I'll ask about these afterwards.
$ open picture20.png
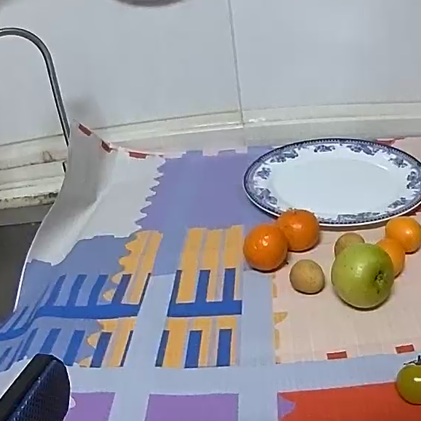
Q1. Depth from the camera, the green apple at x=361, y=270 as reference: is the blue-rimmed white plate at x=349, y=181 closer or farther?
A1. farther

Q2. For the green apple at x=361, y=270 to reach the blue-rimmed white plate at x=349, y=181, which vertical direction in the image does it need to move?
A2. up

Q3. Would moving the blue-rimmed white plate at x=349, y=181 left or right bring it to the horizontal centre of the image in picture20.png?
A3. left

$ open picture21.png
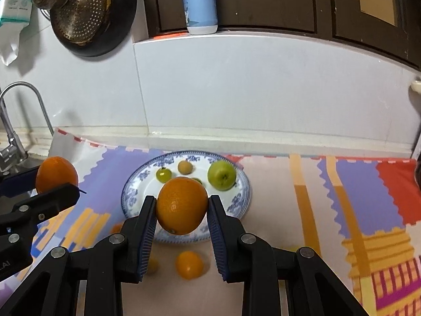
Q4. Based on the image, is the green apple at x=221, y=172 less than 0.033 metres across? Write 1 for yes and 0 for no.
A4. 0

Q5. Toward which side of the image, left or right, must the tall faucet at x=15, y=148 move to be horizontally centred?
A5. right

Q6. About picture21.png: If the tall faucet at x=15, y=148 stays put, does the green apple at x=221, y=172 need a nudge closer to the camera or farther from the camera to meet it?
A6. farther

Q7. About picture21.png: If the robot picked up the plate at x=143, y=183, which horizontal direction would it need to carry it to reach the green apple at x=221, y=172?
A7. right

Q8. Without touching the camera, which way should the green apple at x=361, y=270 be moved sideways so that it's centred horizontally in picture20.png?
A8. left

